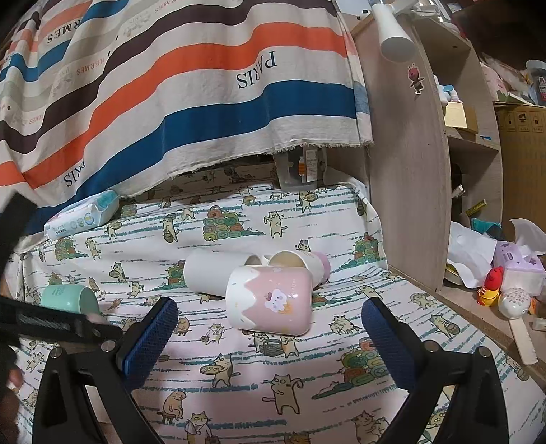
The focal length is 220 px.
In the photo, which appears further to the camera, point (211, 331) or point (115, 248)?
point (115, 248)

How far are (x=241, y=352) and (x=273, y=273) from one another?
0.333 feet

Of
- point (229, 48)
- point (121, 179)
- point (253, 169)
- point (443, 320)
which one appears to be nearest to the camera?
point (443, 320)

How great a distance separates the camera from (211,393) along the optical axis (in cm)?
16.1

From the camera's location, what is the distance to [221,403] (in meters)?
0.149

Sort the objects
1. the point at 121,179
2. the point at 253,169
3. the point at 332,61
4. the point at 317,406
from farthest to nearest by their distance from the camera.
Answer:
the point at 253,169 → the point at 121,179 → the point at 332,61 → the point at 317,406

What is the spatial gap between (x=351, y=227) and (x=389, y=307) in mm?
210

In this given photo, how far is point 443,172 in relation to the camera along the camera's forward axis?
23.4cm

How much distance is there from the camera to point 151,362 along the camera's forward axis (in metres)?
0.070

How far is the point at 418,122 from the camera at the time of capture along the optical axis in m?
0.254

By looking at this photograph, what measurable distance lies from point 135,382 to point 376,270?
432mm

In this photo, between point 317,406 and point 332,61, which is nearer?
point 317,406

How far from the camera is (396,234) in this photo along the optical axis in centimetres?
36.5

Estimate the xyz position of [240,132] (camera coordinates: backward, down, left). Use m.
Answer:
(-0.401, -0.175, 0.062)

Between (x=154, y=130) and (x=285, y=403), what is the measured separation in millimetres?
477

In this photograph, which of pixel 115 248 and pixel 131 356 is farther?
pixel 115 248

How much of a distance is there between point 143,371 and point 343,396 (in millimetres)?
175

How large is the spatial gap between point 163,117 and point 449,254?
0.532 meters

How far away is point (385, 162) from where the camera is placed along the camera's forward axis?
36.1 cm

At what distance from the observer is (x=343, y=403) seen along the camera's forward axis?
13.9 centimetres

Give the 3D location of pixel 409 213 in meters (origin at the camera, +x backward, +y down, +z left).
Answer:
(-0.322, -0.018, -0.231)

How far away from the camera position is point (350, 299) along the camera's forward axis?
30.7 centimetres

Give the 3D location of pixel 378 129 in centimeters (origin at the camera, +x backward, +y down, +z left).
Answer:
(-35.5, -17.5, -19.7)
